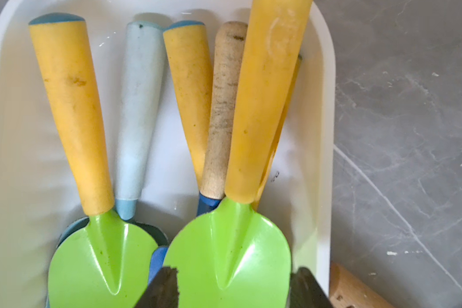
Prompt: How far are the pincers' tips from the white glossy storage box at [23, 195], in millimeters? A rough figure will do. Just the number.
Response: 129

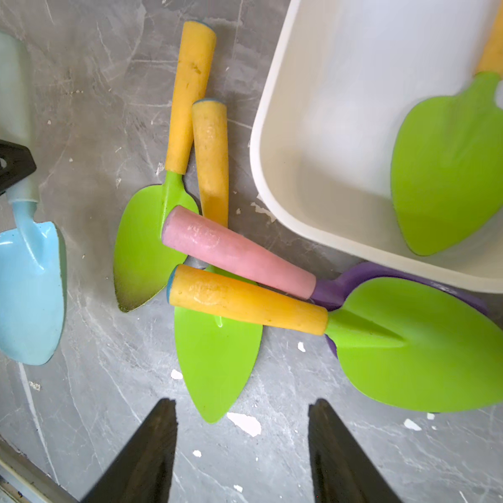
Prompt: How far are the pincers' tips from the pink handle at [193, 234], in millimeters? A rough figure will do. Just the number.
Response: 99

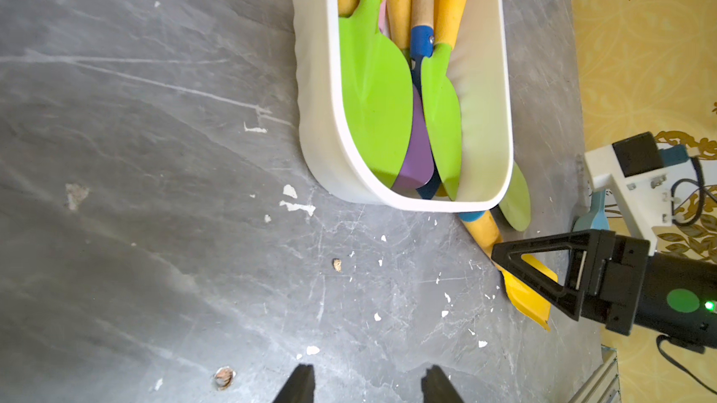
Prompt: How far are the pincers' tips from the white storage box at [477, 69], in millimeters? A rough figure will do. Just the number.
Response: 242

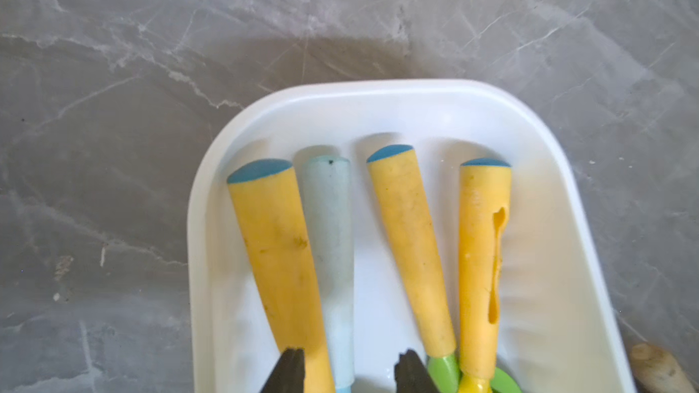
Prompt: How far are the pincers' tips from the wooden shovel handle at [655, 368], in millimeters? A rough figure will do. Just the number.
Response: 210

